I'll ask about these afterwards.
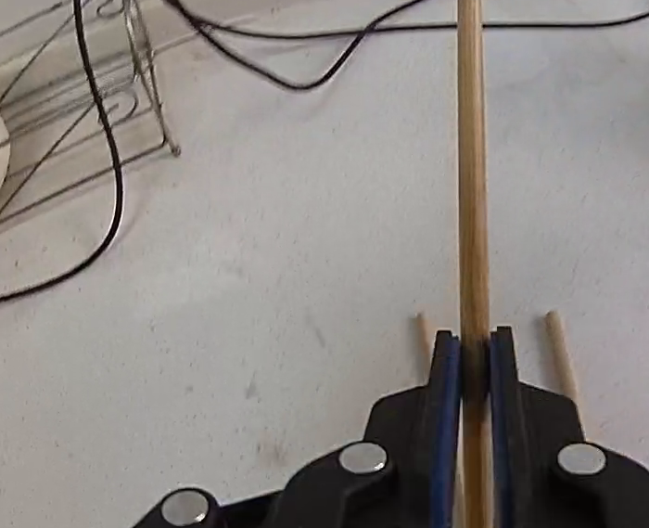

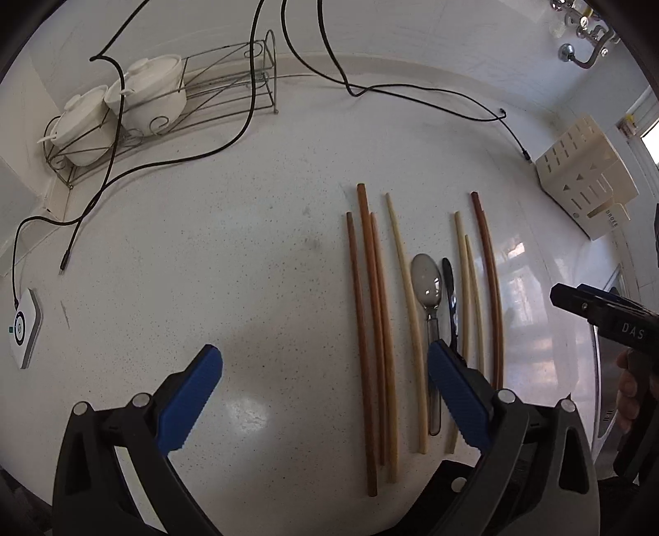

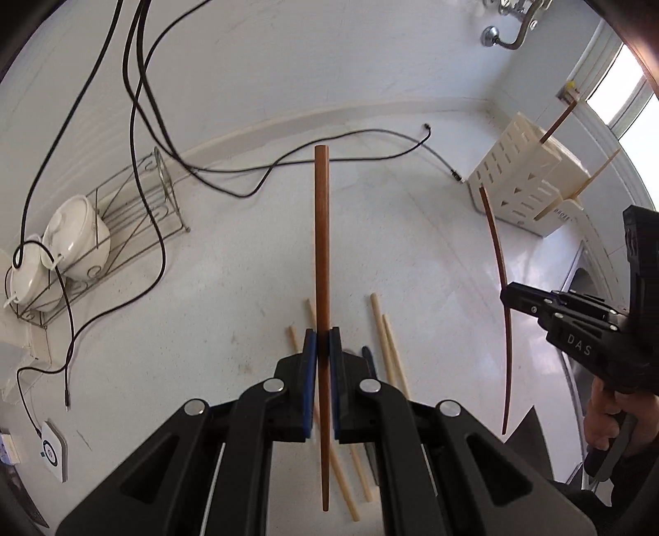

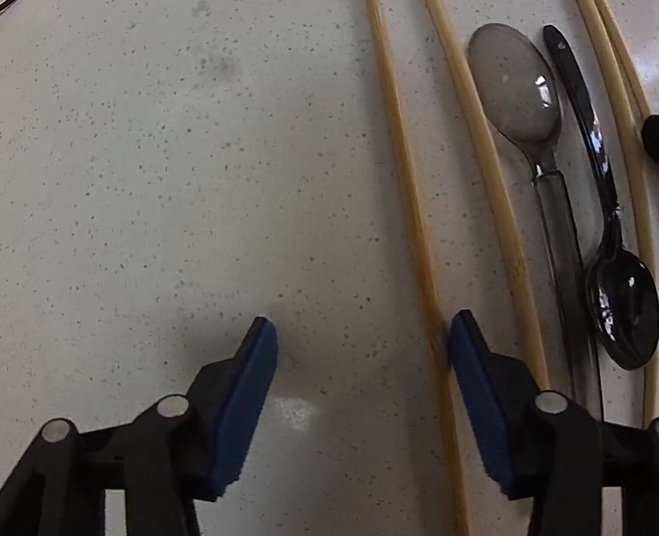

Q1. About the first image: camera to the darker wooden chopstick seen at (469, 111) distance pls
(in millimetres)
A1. 126 mm

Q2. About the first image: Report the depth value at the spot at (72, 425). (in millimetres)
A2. 274 mm

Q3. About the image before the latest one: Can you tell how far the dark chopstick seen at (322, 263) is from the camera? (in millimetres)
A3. 113 mm

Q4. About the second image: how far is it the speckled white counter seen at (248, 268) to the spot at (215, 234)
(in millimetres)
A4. 44 mm

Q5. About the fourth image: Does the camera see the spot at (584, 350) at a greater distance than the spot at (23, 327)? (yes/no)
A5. no

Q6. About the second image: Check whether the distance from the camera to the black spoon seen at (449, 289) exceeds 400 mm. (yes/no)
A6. no

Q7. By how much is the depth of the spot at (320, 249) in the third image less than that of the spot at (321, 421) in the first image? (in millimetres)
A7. 148 mm

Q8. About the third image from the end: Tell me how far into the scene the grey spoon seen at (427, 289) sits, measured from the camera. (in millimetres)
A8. 210 mm

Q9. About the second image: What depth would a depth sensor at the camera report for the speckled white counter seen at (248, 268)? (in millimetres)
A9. 199 mm

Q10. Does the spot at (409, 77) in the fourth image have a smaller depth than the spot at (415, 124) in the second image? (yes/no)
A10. yes

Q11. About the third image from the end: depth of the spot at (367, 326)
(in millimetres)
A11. 198 mm

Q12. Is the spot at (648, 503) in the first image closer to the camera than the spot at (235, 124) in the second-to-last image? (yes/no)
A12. yes

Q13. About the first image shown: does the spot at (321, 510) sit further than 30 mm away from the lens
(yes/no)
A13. yes

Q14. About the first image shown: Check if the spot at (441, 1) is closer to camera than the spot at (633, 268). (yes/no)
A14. no

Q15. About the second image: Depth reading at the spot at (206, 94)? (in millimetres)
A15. 253 mm

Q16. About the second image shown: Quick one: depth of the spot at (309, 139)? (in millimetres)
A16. 246 mm

